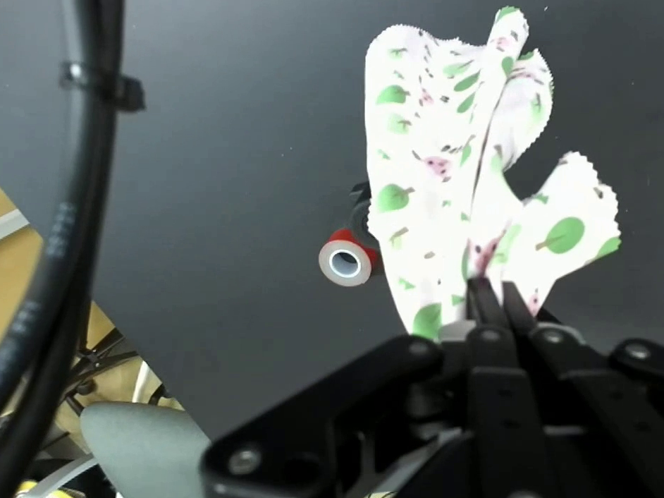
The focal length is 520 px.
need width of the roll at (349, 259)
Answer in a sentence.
The roll at (349, 259) has a width of 0.053 metres.
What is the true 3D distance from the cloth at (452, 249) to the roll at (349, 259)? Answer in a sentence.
Going straight from the cloth at (452, 249) to the roll at (349, 259) covers 0.341 metres.
